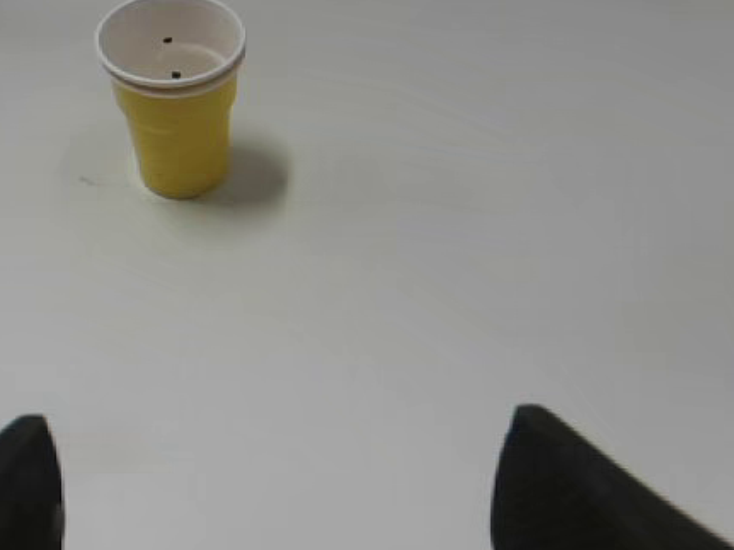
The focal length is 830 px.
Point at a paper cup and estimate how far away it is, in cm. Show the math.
Position in the image: (172, 94)
Opposite edges: (123, 113), (239, 71)
Span in pixels = sqrt((239 - 123)**2 + (113 - 71)**2) = 123 px
True span ~ 5.8 cm
Depth = focal length * true span / span in pixels = 830 * 5.8 / 123 = 39.1 cm
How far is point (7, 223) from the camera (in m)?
0.432
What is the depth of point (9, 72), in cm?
50.6
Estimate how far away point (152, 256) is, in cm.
42.0
